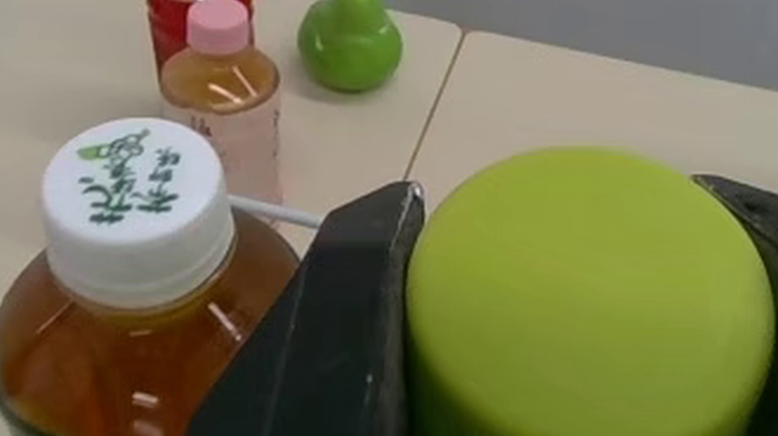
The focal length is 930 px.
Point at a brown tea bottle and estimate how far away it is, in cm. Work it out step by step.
Pixel: (220, 88)
Opposite edges: (164, 101), (279, 99)
Apparent size = √((279 - 164)² + (101 - 99)²) = 115 px
True size ≈ 5.7 cm
Depth = focal length · true size / apparent size = 930 · 5.7 / 115 = 46.1 cm
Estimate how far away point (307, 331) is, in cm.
6.7
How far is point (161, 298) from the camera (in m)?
0.158
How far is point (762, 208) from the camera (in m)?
0.083
